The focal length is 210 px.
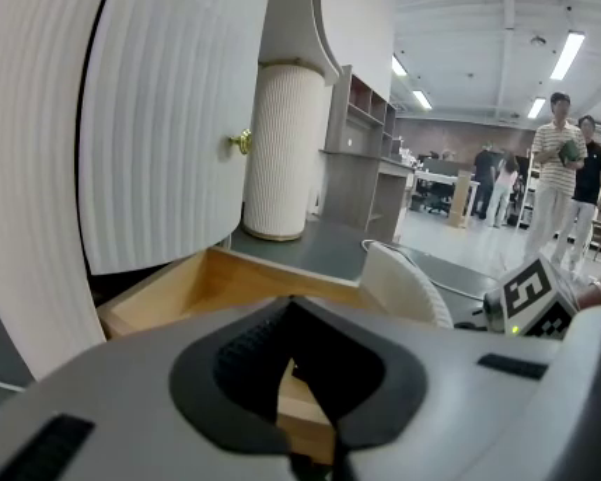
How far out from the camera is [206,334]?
0.076 m

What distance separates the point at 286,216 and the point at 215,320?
75.8 centimetres

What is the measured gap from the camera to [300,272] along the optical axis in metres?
0.336

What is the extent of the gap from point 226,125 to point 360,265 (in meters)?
0.708

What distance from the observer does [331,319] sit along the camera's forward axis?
9.2cm

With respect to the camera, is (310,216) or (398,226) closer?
(310,216)

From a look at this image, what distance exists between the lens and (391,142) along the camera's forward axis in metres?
1.813

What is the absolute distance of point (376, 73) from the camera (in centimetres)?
149.0

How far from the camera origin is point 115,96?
0.084 meters

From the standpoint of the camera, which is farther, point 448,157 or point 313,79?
point 448,157

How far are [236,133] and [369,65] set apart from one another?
1.933 meters

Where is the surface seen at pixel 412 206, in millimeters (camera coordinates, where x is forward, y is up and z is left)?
(4100, 630, -2332)

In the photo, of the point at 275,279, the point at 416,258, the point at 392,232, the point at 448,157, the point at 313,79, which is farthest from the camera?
the point at 448,157

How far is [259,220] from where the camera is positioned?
83.5 centimetres

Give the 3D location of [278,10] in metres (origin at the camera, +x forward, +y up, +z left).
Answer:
(0.324, 0.548, 0.046)

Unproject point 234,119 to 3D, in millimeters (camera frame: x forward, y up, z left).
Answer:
(177, 116, 64)

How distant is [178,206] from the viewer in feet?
0.504

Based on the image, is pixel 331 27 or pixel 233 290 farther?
pixel 331 27

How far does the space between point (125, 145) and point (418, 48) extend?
4416 mm

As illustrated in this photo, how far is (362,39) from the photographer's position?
120.6 cm

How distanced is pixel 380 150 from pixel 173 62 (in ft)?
6.162

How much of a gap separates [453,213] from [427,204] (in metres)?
1.178

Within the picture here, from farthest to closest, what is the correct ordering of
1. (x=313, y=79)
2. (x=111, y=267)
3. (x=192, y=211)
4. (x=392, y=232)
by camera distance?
(x=392, y=232)
(x=313, y=79)
(x=192, y=211)
(x=111, y=267)
